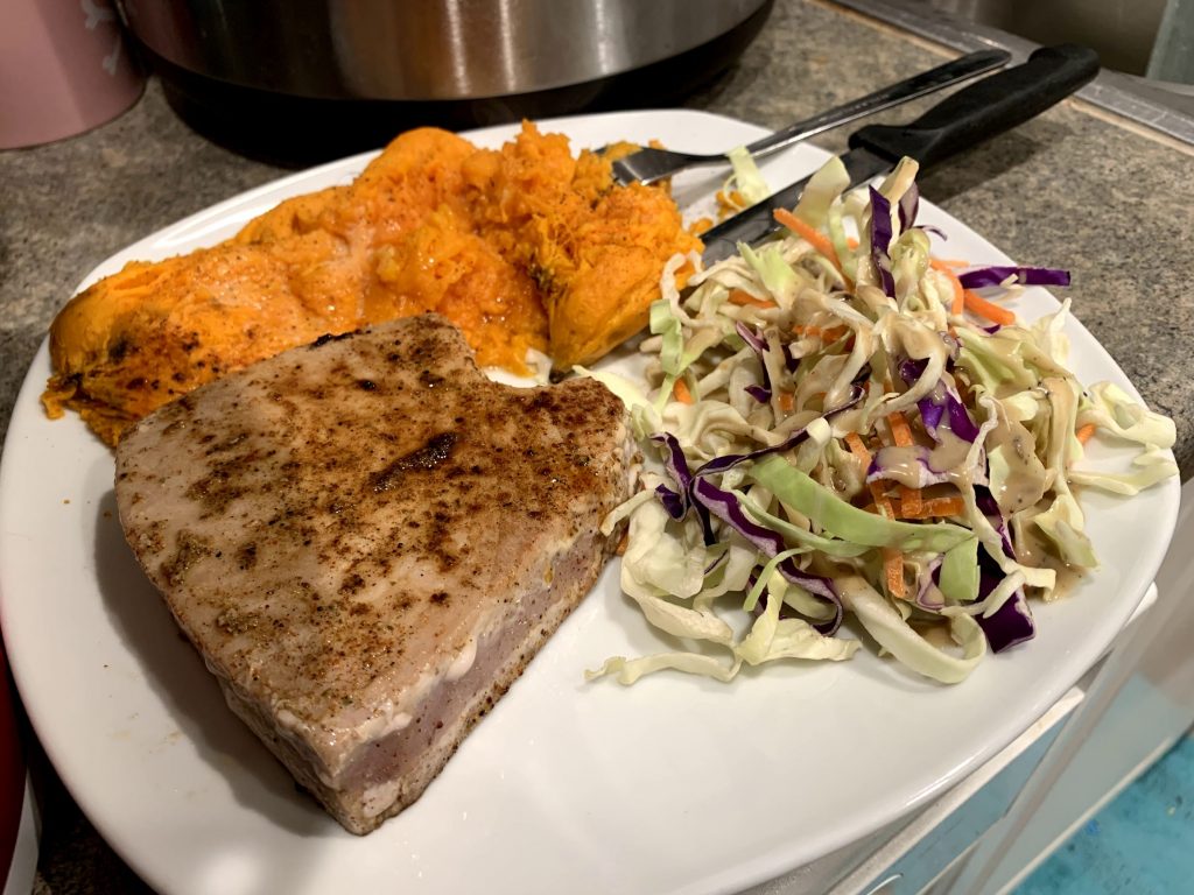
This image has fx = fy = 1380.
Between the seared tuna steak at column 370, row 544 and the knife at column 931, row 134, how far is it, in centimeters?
22.1 centimeters
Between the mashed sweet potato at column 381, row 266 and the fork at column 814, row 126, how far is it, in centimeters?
15.0 centimeters
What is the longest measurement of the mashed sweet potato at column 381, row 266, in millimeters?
178 millimeters
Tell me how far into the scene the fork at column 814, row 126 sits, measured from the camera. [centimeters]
44.1 centimeters
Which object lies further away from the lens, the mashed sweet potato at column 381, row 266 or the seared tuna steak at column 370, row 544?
the mashed sweet potato
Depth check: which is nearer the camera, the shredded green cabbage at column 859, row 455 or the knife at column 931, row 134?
the shredded green cabbage
